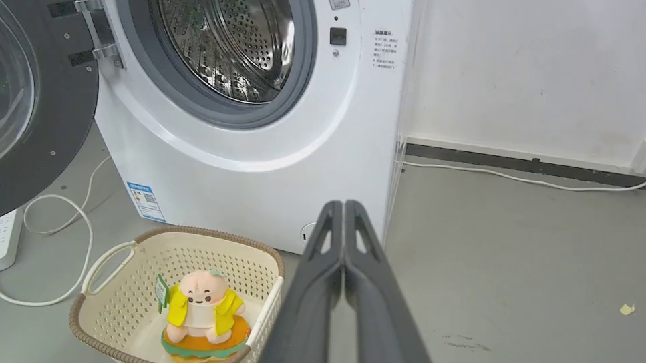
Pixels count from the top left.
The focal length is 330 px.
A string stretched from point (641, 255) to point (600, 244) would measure 0.088 m.
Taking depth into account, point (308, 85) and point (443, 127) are 0.642 m apart.
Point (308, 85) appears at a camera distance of 0.508 m.
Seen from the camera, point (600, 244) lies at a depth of 0.755 m.
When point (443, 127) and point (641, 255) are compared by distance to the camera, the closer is point (641, 255).
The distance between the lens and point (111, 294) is 0.554 m.
